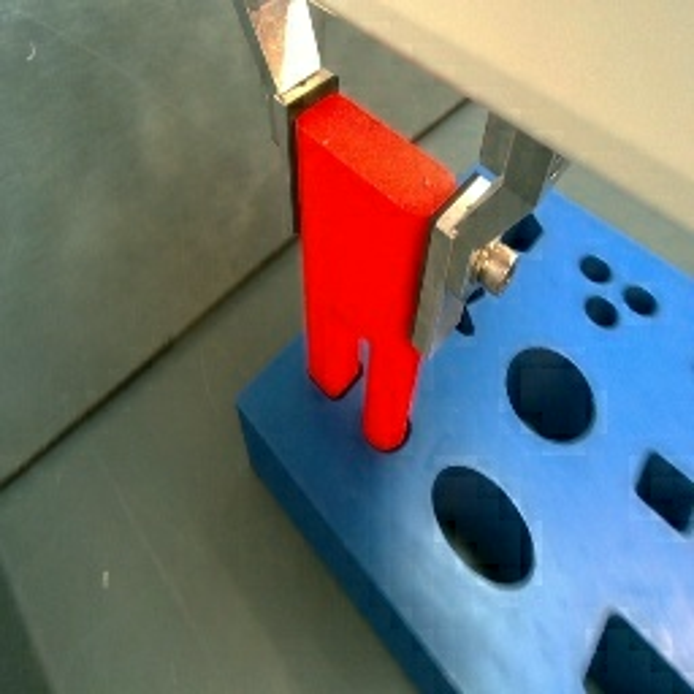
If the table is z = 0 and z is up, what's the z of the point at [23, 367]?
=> Its height is 3.0 cm.
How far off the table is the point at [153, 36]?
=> It's 10.3 cm up.
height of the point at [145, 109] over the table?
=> Its height is 8.2 cm.
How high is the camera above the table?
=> The camera is at 21.9 cm.
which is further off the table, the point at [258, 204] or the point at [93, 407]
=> The point at [258, 204] is higher.
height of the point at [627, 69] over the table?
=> Its height is 19.2 cm.
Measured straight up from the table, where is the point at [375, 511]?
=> Its height is 4.8 cm.
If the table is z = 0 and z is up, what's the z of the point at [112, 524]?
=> Its height is 0.0 cm.
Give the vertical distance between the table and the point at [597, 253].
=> It's 4.8 cm up.
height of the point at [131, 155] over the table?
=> It's 7.0 cm up.
